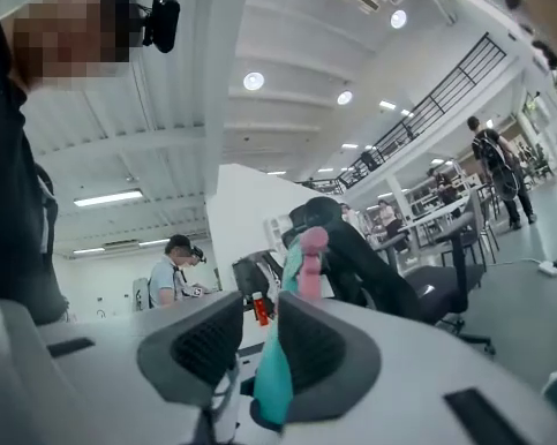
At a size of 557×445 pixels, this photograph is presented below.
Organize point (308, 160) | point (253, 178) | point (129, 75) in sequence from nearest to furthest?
point (129, 75) → point (253, 178) → point (308, 160)

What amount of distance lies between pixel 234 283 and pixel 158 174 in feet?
7.67

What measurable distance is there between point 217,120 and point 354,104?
612.4 centimetres

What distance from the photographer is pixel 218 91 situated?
4.174 feet

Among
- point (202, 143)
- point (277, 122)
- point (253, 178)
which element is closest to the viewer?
point (202, 143)

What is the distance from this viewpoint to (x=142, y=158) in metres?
1.91

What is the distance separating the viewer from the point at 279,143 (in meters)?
6.99

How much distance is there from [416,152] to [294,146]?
16.120 feet

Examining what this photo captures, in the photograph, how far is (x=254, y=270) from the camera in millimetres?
2569

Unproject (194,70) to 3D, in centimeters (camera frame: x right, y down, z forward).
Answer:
(-75.1, -139.4, 114.9)

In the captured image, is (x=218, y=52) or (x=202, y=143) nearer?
(x=218, y=52)

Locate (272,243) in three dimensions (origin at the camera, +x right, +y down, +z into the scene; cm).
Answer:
(-12.9, 49.6, 403.0)

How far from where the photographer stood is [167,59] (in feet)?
3.07

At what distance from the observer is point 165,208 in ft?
11.34

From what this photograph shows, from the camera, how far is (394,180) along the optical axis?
514.4 centimetres

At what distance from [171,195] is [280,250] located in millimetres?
2693

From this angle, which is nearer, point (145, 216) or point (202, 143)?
point (202, 143)

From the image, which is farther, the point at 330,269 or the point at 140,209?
the point at 140,209

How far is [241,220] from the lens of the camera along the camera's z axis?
370.4cm

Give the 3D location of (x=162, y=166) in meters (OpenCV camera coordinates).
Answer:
(-1.783, -0.842, 2.243)

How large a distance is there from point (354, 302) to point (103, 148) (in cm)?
291.2

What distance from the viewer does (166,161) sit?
7.219ft

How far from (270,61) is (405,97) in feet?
14.09
